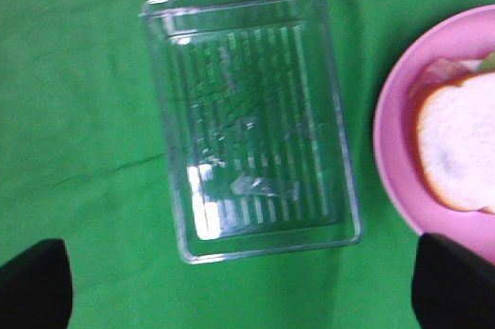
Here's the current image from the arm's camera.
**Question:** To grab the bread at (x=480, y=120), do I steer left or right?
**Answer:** right

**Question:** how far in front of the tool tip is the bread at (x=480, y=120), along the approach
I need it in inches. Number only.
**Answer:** 9.1

